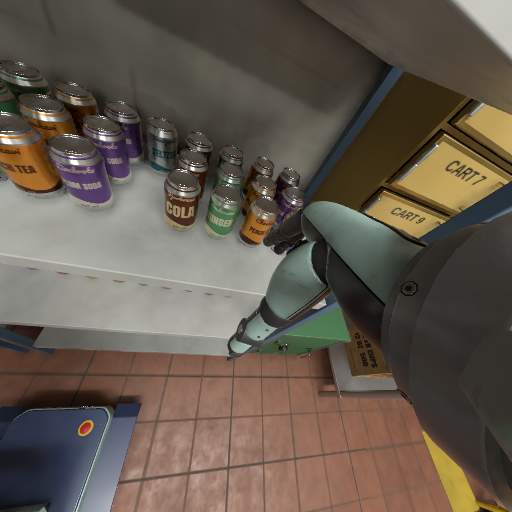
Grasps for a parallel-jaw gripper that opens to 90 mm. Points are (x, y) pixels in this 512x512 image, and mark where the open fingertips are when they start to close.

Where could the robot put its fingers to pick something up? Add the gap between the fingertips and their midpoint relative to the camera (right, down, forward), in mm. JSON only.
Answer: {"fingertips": [[204, 198], [244, 212]], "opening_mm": 86, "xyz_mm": [-65, -107, 387]}

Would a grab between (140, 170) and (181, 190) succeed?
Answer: No

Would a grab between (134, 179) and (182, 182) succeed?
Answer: No

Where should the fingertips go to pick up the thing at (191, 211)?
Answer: [[158, 188], [205, 197]]

